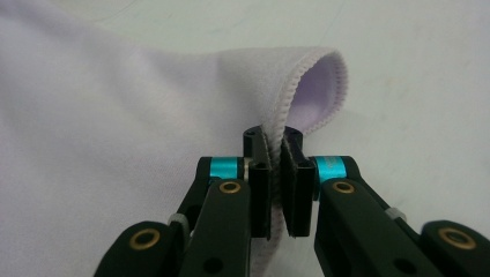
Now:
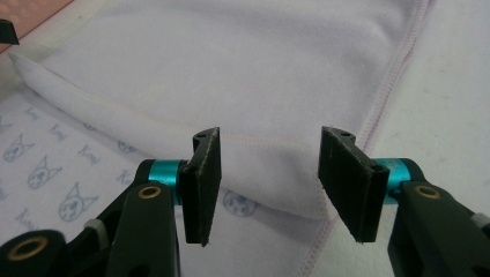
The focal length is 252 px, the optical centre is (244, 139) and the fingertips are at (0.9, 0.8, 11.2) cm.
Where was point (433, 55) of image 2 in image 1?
[392, 78]
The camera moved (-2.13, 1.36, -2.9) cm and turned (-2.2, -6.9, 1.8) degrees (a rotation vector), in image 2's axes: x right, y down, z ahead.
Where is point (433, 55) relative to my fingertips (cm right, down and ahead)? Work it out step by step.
Match in image 1: (392, 78)
Lens distortion: small
Without the rotation = (392, 78) rotated by (2.2, 6.9, -1.8) degrees = (436, 56)
Disparity in x = 436 - 433 = 3 px, too small to triangulate
Depth ≈ 18.0 cm
Right of the camera ≈ 13.7 cm
Down from the camera ≈ -6.0 cm
From the fingertips = (right, down, depth) - fingertips = (13.7, -6.0, 18.0) - (0.9, 0.8, 11.2) = (12.8, -6.8, 6.8) cm
Would the fingertips close on that exact spot? no
